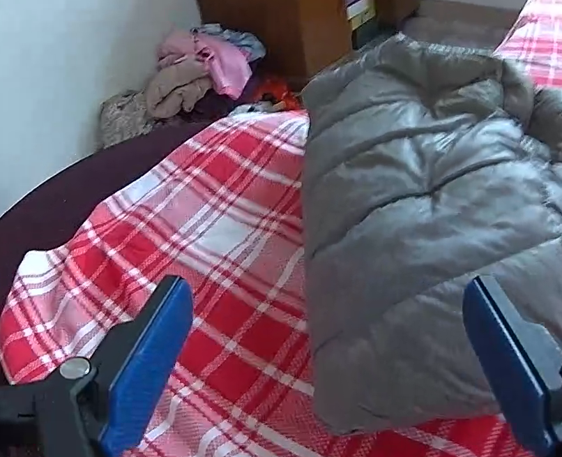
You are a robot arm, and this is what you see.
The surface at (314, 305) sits 0.255 metres from the camera.
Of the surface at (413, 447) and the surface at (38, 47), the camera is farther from the surface at (38, 47).
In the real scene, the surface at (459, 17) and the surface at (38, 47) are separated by 2.230 metres, point to point.
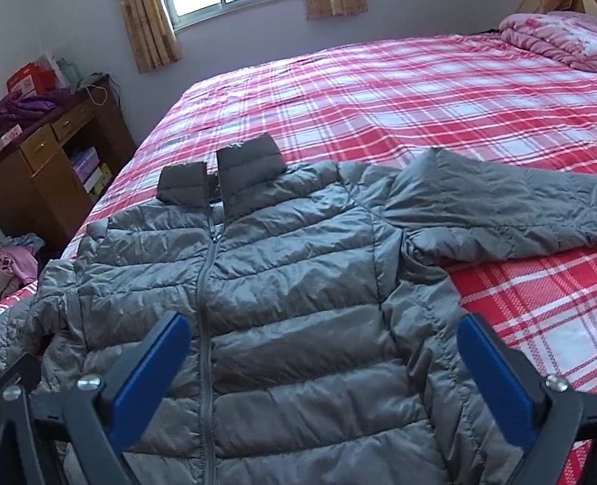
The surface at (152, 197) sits 0.566 metres from the camera.
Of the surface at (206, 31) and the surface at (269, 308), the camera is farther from the surface at (206, 31).
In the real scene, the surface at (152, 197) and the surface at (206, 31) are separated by 1.928 metres, point to point.
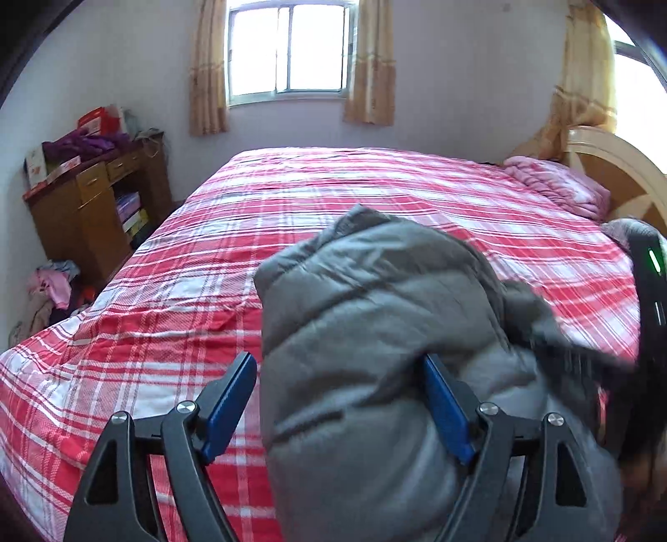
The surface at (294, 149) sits 1.164 metres from the camera.
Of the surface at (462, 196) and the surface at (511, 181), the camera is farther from the surface at (511, 181).
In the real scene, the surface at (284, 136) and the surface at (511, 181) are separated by 1.745 metres, point to point.
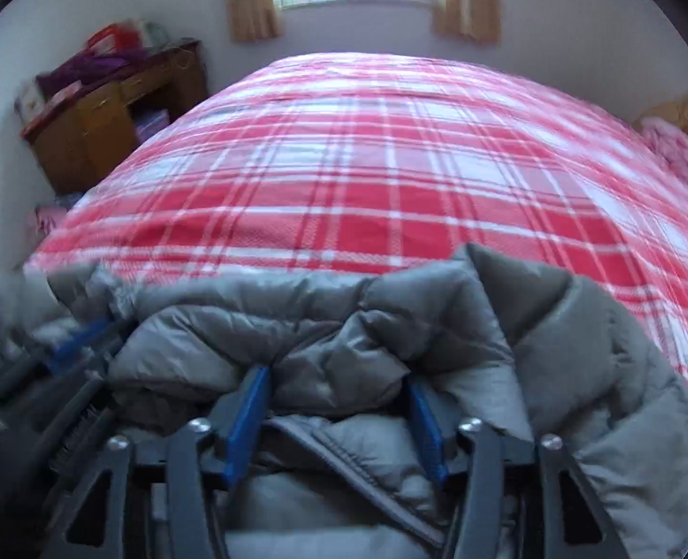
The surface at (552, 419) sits 0.088 metres from the camera.
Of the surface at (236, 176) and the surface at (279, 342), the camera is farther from the surface at (236, 176).
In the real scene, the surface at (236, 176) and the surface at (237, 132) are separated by 0.122 metres, point to point.
